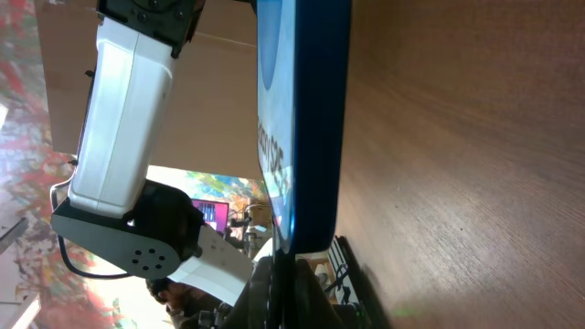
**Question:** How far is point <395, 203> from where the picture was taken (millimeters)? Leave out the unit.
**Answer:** 475

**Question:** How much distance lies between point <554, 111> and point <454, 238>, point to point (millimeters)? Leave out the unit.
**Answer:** 165

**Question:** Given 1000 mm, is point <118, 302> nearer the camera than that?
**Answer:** No.

